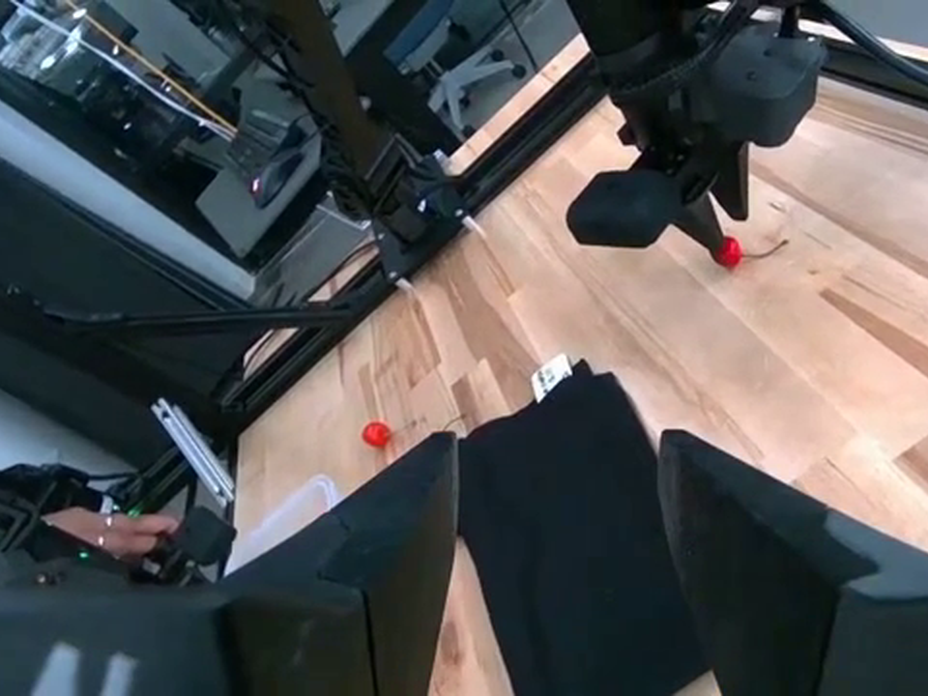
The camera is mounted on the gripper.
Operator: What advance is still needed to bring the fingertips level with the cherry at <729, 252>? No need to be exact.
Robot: 14 inches
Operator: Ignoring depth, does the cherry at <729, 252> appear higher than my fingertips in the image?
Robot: yes
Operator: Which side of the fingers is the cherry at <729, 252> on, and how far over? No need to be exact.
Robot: right 6 inches
